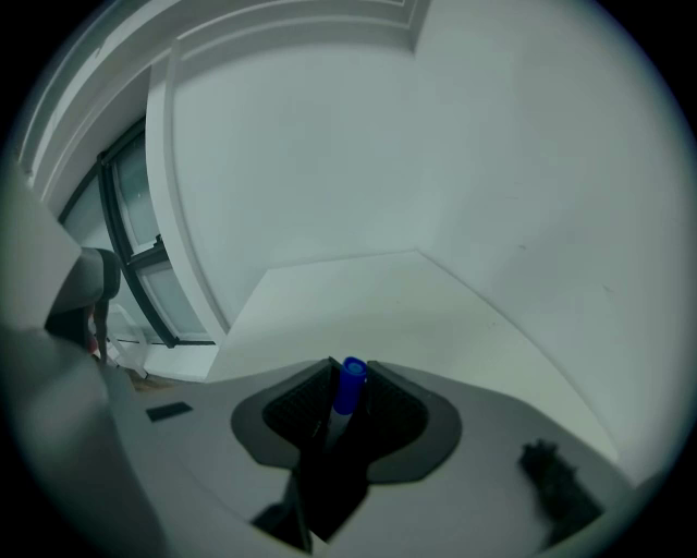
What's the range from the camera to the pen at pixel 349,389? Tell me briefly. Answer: The pen at pixel 349,389 sits 0.100 meters from the camera.
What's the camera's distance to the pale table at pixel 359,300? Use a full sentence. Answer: From where the picture was taken, the pale table at pixel 359,300 is about 0.391 meters away.
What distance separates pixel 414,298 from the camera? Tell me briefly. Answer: Along the camera's viewing axis, pixel 414,298 is 0.383 meters out.
